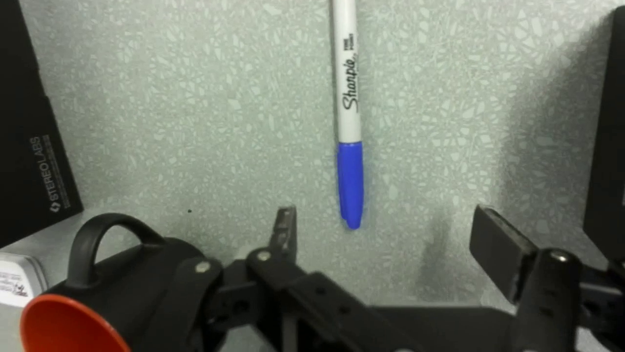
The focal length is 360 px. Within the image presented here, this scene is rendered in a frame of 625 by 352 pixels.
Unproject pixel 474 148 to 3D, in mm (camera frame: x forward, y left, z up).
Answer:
(183, -82, 15)

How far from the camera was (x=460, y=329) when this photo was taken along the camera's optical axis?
8.7cm

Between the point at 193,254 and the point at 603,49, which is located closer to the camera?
the point at 603,49

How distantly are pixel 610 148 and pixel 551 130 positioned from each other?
2.5cm

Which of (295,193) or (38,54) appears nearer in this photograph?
(295,193)

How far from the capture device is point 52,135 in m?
0.265

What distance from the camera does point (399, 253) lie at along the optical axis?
214 millimetres

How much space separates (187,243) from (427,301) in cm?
16.8

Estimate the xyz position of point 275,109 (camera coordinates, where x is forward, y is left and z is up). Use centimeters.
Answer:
(20.9, 2.2, 4.0)

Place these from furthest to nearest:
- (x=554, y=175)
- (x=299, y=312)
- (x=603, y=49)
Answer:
1. (x=554, y=175)
2. (x=603, y=49)
3. (x=299, y=312)

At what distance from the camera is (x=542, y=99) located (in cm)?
16.7

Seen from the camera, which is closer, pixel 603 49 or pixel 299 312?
pixel 299 312

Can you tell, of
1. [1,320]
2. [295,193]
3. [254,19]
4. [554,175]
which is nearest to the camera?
[554,175]

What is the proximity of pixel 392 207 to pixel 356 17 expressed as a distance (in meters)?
0.104

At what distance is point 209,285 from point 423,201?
0.134 m

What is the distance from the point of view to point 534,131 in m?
0.172

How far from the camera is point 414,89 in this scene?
18.2 centimetres

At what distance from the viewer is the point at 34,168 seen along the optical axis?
252mm

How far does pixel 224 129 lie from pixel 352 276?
123mm

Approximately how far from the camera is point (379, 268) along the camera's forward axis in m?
0.221

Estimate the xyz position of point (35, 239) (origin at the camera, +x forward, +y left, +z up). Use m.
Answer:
(0.319, 0.248, -0.055)

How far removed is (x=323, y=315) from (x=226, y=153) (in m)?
0.164

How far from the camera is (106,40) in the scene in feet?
0.755
